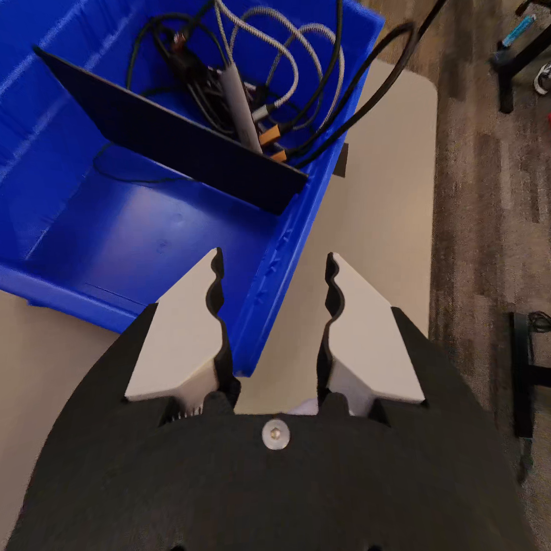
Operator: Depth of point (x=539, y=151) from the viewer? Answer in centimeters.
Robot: 143 cm
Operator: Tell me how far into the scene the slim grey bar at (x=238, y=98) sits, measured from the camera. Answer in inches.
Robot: 8 in
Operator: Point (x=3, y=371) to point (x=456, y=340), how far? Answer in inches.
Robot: 56 in
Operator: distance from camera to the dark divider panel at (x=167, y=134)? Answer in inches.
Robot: 7 in
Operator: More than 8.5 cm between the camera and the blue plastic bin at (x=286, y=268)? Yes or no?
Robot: yes
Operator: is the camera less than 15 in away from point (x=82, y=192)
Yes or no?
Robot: yes
